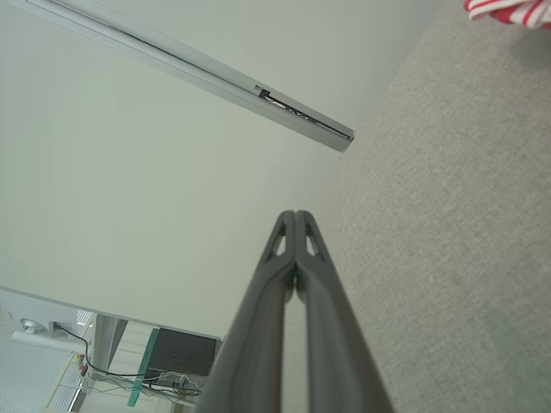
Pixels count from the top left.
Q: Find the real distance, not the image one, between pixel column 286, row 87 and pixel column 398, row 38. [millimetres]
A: 259 mm.
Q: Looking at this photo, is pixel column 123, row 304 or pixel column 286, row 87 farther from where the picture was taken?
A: Pixel column 123, row 304.
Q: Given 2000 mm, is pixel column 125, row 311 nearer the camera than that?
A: Yes.
